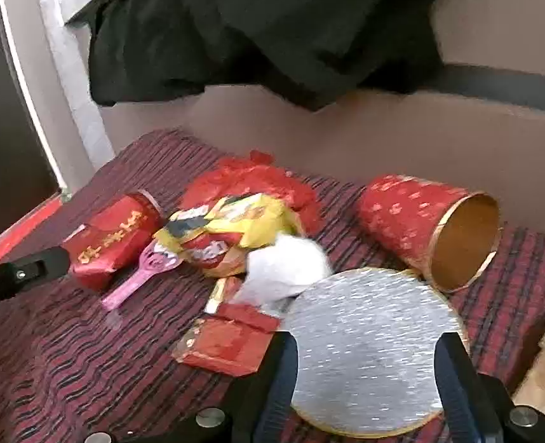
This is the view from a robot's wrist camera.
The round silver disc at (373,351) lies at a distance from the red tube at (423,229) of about 8 centimetres.
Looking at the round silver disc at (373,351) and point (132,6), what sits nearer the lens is the round silver disc at (373,351).
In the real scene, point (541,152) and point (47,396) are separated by 41 centimetres, point to point.
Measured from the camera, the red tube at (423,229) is 21 centimetres away.
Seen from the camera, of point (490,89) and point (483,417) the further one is point (490,89).
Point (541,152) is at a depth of 22 centimetres.
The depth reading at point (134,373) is 25 centimetres.
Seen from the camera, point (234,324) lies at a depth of 25 centimetres.
